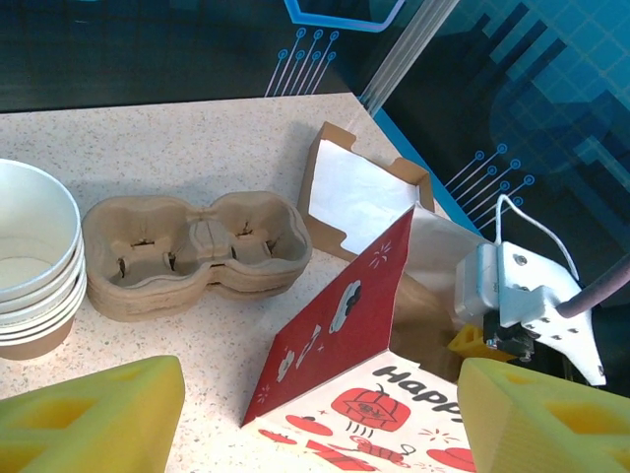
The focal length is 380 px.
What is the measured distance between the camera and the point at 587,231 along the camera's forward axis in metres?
0.622

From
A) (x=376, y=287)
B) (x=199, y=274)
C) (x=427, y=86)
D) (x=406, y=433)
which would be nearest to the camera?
(x=376, y=287)

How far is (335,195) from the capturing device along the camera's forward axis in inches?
22.94

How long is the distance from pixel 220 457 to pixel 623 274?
0.350 m

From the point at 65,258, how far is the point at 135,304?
108mm

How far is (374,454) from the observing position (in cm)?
31.1

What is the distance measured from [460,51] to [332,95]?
250mm

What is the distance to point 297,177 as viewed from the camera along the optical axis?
0.599 meters

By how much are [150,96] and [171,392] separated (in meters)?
0.543

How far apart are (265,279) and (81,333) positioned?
0.179 m

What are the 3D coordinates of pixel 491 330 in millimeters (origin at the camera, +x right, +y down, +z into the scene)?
(88, 47, 189)

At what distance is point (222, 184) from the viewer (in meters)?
0.527

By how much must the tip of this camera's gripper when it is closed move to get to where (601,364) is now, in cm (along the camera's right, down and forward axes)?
(15.0, 3.3, 10.7)

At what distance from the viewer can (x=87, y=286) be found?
30.7 cm

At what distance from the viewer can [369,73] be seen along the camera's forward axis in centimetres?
79.2

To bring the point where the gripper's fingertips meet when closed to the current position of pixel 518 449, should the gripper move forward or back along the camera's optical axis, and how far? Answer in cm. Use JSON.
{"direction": "back", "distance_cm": 2.5}

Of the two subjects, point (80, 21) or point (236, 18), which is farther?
point (236, 18)

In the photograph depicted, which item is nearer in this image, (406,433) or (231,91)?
(406,433)

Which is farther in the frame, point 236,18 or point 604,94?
point 604,94

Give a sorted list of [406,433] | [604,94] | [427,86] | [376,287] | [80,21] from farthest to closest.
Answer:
1. [427,86]
2. [604,94]
3. [80,21]
4. [406,433]
5. [376,287]

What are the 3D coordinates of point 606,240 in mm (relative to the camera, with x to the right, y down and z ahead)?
(467, 8, 606)

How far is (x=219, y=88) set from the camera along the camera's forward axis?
59.7cm

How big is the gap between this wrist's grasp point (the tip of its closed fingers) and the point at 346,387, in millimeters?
146

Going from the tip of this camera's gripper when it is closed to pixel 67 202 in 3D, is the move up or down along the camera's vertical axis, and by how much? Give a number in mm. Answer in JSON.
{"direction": "up", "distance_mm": 55}

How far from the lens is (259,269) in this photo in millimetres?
366

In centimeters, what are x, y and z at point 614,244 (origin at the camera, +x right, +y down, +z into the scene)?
(47.5, 1.4, 60.0)

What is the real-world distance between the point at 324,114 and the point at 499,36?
325 mm
